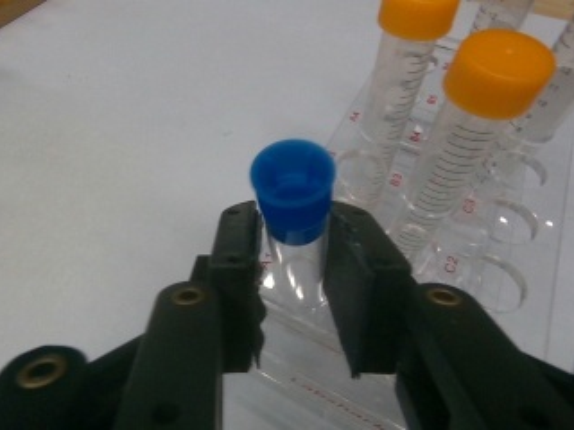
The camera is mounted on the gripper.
The distance from the camera to the blue-capped tube @ [291, 192] is 7.6 cm.
In this image, the depth of the point at [426, 206] is roughly 13.2 cm.
The point at [287, 377] lies at roughly 16.4 cm from the camera.
In this image, the depth of the point at [8, 172] is roughly 22.1 cm.
The blue-capped tube @ [291, 192] and the point at [72, 67] sit about 28.6 cm from each other.
